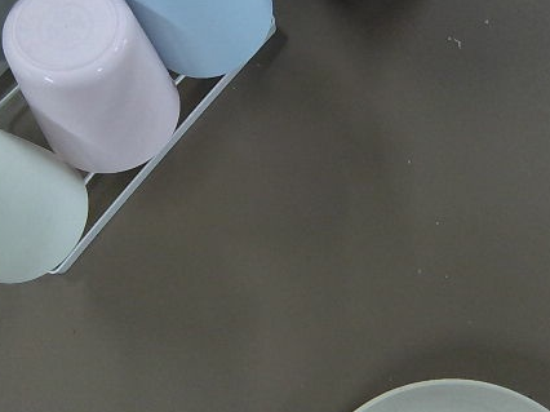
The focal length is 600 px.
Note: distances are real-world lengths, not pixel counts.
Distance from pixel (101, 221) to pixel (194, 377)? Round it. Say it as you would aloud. Twelve centimetres.
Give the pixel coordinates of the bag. Not found.
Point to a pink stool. Can't see any pink stool.
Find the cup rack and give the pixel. (107, 217)
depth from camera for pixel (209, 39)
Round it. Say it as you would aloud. Thirty centimetres.
